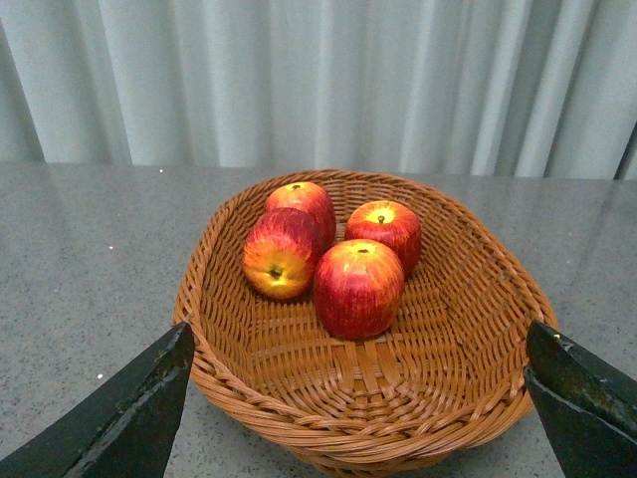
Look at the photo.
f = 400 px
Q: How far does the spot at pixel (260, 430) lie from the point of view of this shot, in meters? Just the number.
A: 0.171
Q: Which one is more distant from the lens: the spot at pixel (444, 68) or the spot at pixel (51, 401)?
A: spot at pixel (444, 68)
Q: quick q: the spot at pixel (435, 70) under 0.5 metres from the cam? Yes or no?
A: No
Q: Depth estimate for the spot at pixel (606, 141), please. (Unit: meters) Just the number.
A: 0.630
